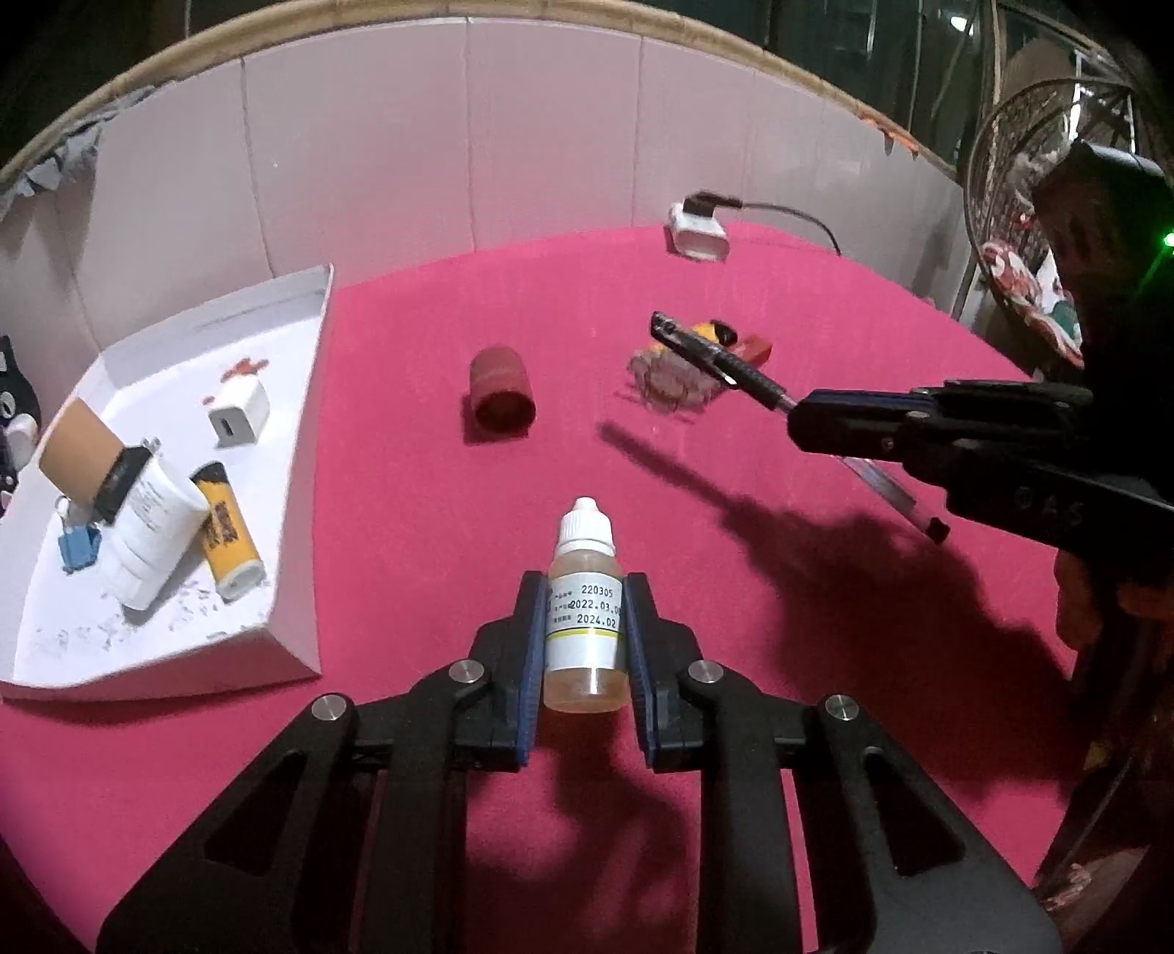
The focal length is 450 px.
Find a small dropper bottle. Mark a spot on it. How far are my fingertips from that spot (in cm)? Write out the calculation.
Where the fingertips would meet: at (580, 599), depth ≈ 13.1 cm
Small dropper bottle: at (585, 677), depth ≈ 9.6 cm
Ahead = object depth − fingertip depth = 9.6 − 13.1 = -3.5 cm
Right of the fingertips ≈ 0.1 cm
Down from the fingertips ≈ 1.0 cm
Total distance = √(ahead² + right² + down²) = √((-3.5)² + 0.1² + 1.0²) = 3.6 cm
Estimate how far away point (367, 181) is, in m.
0.296
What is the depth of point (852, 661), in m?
0.137
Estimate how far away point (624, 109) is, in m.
0.364
